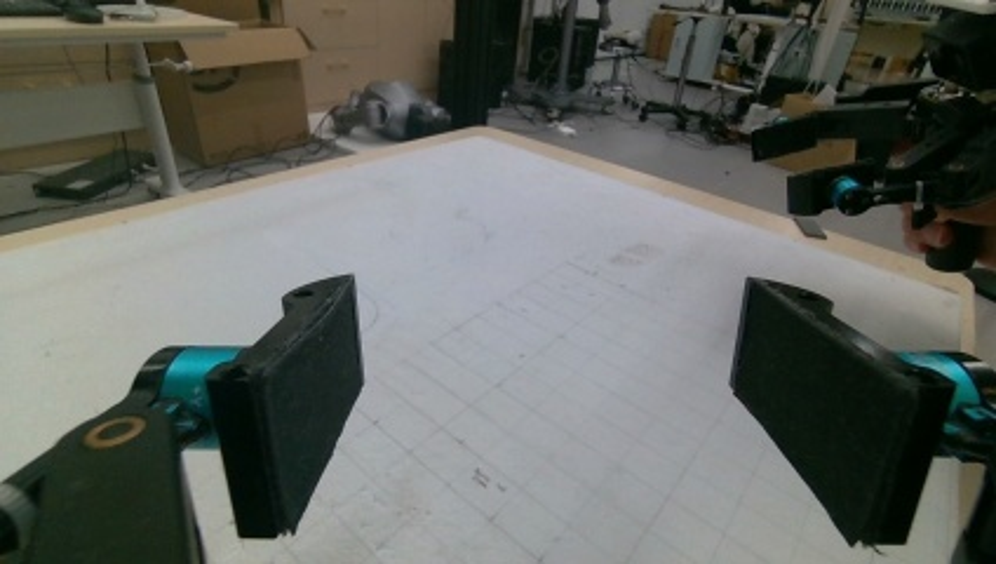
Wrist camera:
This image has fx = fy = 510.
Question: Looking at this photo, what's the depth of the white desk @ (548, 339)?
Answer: The distance from the camera to the white desk @ (548, 339) comes out to 30.1 centimetres.

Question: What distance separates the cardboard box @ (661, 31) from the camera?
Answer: The distance from the camera to the cardboard box @ (661, 31) comes out to 379.3 centimetres.

